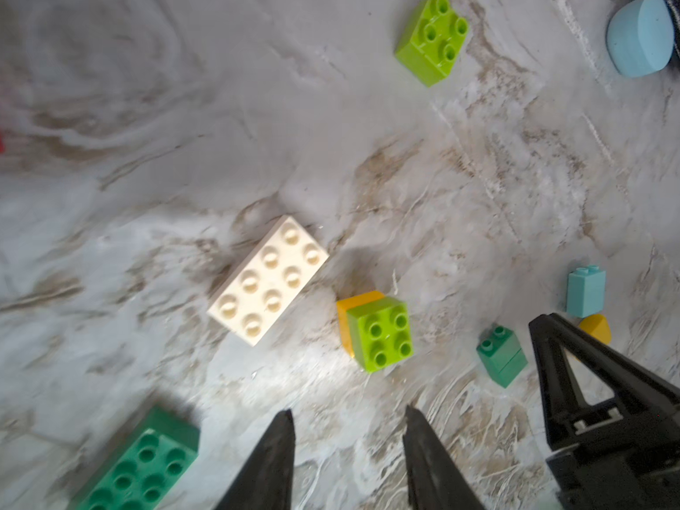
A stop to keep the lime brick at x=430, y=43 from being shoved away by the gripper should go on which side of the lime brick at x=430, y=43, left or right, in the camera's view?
right
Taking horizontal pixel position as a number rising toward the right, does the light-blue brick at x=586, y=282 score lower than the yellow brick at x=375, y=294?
no
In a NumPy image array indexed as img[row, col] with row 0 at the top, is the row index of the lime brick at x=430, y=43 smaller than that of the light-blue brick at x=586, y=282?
yes
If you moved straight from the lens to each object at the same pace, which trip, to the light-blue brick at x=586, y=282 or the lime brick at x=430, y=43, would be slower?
the light-blue brick
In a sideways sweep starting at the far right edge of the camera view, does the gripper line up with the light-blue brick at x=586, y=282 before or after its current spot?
before
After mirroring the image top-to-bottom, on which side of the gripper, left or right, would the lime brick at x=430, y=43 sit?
right
